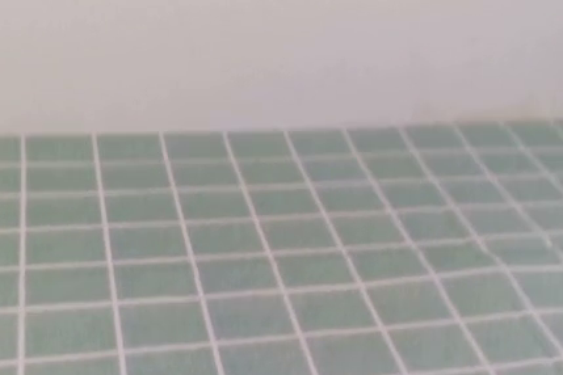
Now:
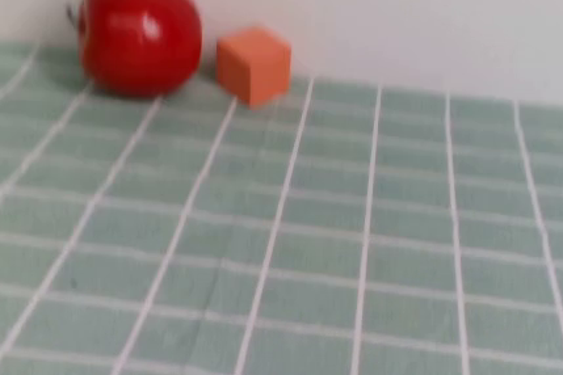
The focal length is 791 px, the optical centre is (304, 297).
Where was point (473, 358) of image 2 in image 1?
out of view
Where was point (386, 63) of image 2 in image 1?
[24, 114]
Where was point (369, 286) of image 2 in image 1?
[28, 362]
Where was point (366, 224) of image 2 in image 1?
[21, 294]
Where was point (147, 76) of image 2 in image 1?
out of view
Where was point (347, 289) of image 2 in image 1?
[5, 370]
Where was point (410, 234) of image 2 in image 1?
[67, 295]
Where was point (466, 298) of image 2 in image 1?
[127, 352]
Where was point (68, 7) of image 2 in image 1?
out of view
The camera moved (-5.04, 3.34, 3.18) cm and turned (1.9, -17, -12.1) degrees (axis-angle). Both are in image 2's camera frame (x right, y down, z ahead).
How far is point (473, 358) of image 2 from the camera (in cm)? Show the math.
Match in image 1: out of view, so can't triangulate
Depth by eye ≈ 33.7 cm
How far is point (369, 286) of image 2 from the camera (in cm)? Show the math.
Match in image 1: (28, 362)
Lens distortion: small
With the camera's turn undone = (28, 362) rotated by (-1.9, 17, 12.1) degrees = (262, 352)
Disparity in x = 262 - 369 = -107 px
Pixels from centre = 262 - 304 = -42 px
Depth = (focal length × move right - pixels from centre × move ahead) / disparity = (791 × (-5.04) - (-42) × 3.18) / (-107) = (-3986.64 - (-133.56)) / (-107) = -3853.08 / (-107) = 36.0 cm
